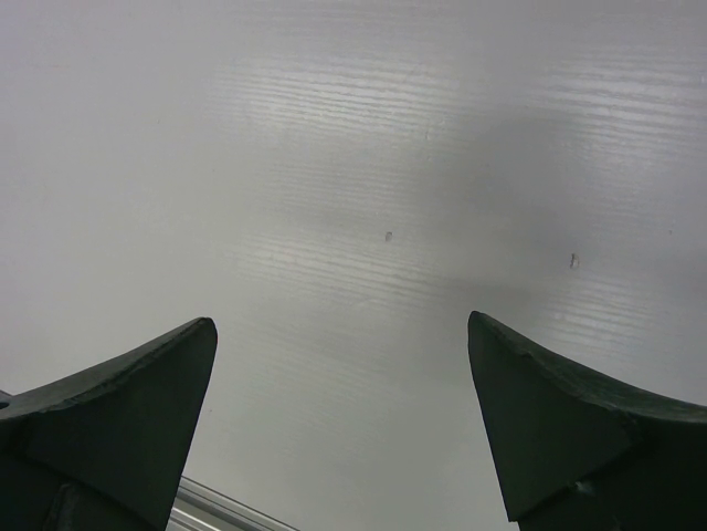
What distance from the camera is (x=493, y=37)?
0.189 meters

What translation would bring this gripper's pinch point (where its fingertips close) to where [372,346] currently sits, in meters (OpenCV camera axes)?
(0.015, 0.026, 0.106)

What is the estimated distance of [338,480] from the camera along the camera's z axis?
11.62 inches

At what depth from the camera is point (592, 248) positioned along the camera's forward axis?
19.6cm

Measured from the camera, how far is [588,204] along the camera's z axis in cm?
19.2

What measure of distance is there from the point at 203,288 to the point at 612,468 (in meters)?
0.270

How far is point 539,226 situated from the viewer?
203 mm

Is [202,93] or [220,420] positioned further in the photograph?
[220,420]

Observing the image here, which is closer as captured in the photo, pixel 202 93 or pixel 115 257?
pixel 202 93

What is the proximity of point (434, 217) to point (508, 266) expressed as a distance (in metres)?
0.043

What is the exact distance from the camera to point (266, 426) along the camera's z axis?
12.11 inches

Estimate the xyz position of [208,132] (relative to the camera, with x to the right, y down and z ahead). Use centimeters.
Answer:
(-8.8, -8.2, 26.0)

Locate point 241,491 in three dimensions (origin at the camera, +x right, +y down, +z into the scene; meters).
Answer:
(-0.089, 0.174, 0.339)

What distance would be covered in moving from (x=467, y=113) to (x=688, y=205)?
100mm

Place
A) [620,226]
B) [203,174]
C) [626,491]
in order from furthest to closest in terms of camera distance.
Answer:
[203,174] → [620,226] → [626,491]

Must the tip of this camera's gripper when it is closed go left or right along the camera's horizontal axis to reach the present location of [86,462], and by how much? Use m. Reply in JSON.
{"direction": "left", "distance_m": 0.044}

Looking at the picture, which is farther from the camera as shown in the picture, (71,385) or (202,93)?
(202,93)

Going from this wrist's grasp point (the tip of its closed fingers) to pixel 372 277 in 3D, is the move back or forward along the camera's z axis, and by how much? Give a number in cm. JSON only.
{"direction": "forward", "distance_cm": 9.4}

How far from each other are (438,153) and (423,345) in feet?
0.339

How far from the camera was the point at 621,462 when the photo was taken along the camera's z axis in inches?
2.49

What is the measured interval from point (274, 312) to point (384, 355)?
76mm

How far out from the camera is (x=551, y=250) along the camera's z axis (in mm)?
203

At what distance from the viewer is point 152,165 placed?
0.929ft

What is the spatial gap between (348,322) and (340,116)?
4.51 inches

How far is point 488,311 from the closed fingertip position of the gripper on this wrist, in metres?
0.104

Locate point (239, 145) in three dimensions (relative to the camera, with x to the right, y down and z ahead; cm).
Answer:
(-6.8, -7.2, 25.4)

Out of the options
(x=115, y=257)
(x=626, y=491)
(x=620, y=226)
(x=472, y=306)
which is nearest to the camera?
(x=626, y=491)
